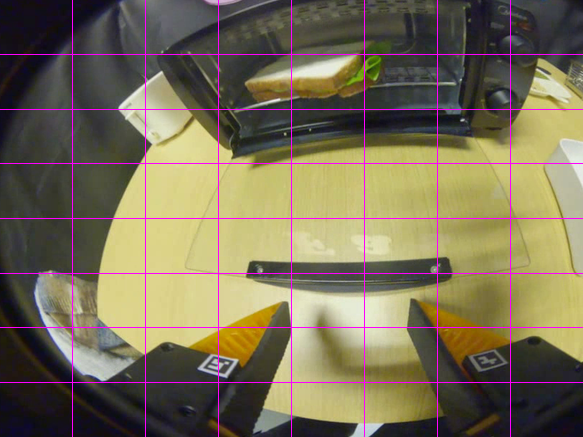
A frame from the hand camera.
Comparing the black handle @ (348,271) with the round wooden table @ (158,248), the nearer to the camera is the black handle.
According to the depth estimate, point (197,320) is 220 millimetres from the camera.
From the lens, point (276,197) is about 255 millimetres away.
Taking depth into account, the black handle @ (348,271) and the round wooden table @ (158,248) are 267 millimetres apart.
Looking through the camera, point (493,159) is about 176 millimetres away.
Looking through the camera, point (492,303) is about 123 millimetres away.
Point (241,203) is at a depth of 269 millimetres.
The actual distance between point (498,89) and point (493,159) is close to 96 millimetres.
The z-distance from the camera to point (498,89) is 114 millimetres.
